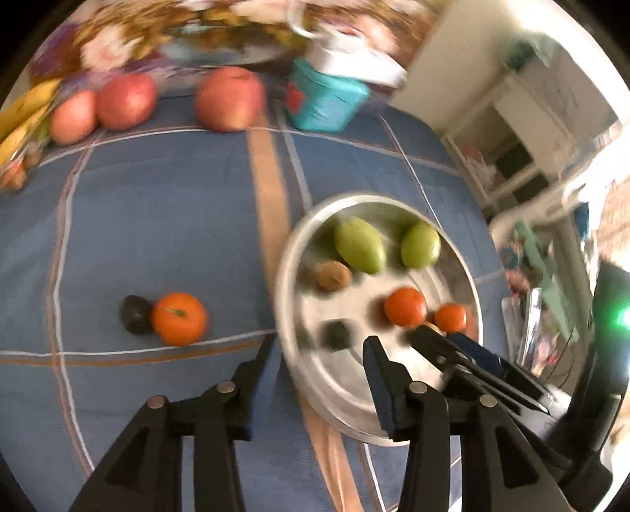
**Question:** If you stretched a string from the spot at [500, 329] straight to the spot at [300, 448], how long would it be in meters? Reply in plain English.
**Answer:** In the real scene, the spot at [500, 329] and the spot at [300, 448] are separated by 0.338 metres, point to point.

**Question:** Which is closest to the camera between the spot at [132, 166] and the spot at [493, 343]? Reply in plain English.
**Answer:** The spot at [132, 166] and the spot at [493, 343] differ in depth, and the closer of them is the spot at [132, 166].

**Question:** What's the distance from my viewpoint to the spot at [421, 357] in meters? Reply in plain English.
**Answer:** The distance from the camera to the spot at [421, 357] comes out to 0.217 metres.

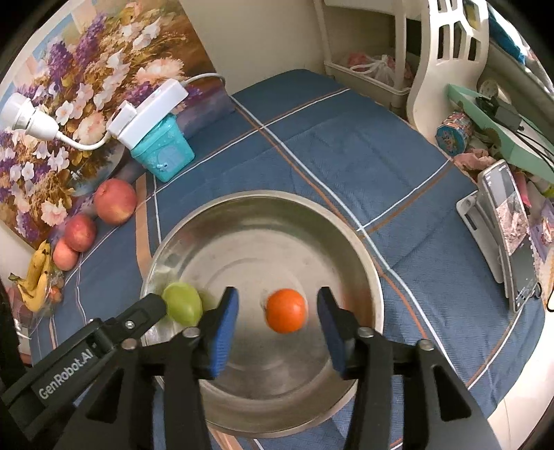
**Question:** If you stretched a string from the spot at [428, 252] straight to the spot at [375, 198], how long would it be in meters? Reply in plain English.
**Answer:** In the real scene, the spot at [428, 252] and the spot at [375, 198] are separated by 0.078 metres, point to point.

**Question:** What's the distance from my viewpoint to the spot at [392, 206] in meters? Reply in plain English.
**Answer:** The distance from the camera to the spot at [392, 206] comes out to 0.195 metres.

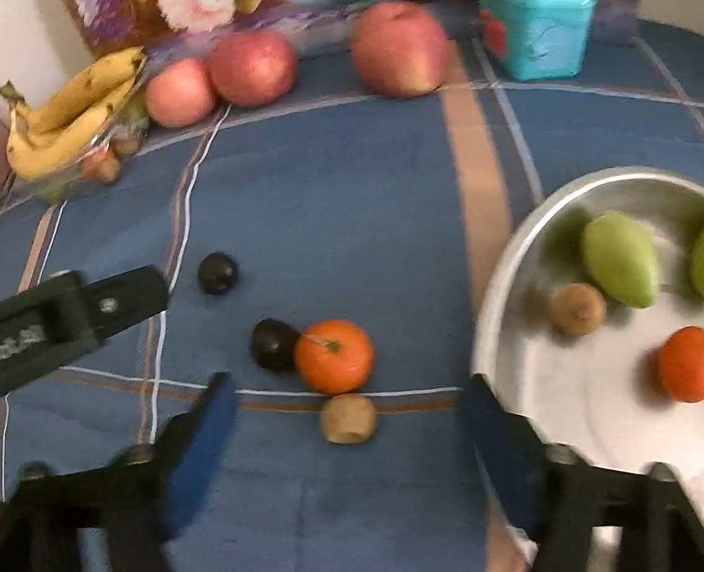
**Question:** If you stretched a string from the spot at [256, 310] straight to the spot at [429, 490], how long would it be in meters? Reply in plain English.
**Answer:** In the real scene, the spot at [256, 310] and the spot at [429, 490] are separated by 0.133 metres, point to point.

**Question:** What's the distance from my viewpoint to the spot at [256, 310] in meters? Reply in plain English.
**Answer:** The distance from the camera to the spot at [256, 310] comes out to 0.210 metres.

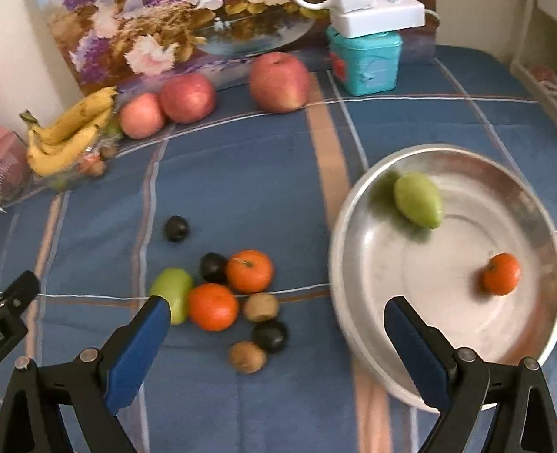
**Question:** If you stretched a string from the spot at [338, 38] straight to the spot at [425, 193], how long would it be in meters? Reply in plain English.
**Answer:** In the real scene, the spot at [338, 38] and the spot at [425, 193] are separated by 0.202 metres, point to point.

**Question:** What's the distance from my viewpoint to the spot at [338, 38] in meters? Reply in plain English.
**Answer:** The distance from the camera to the spot at [338, 38] comes out to 0.245 metres.

